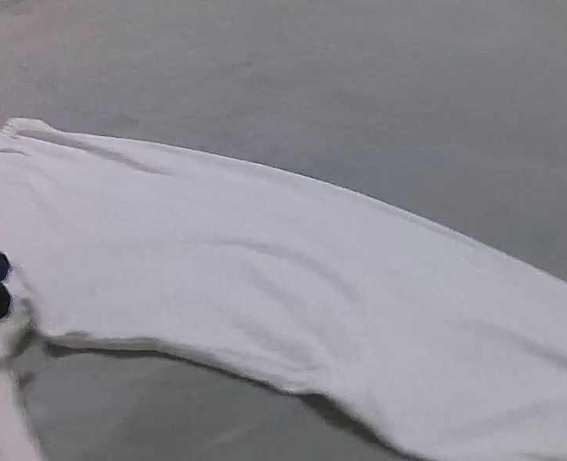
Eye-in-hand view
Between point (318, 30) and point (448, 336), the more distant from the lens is point (318, 30).
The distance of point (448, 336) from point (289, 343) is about 2.8 in.
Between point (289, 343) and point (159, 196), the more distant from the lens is point (159, 196).
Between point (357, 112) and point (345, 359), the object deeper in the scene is point (357, 112).
